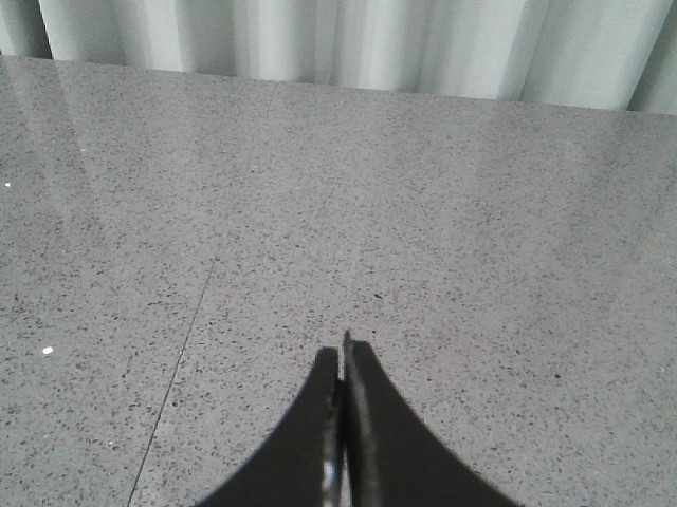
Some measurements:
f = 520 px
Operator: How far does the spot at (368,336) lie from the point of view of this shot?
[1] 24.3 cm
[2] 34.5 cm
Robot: [2] 34.5 cm
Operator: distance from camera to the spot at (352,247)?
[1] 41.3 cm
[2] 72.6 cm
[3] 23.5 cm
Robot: [1] 41.3 cm
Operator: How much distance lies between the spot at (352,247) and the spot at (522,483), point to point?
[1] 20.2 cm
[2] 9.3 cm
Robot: [1] 20.2 cm
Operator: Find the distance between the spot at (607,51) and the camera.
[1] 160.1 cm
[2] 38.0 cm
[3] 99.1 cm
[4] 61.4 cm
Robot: [4] 61.4 cm
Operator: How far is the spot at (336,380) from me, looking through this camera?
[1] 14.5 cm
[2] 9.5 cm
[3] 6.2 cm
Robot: [2] 9.5 cm
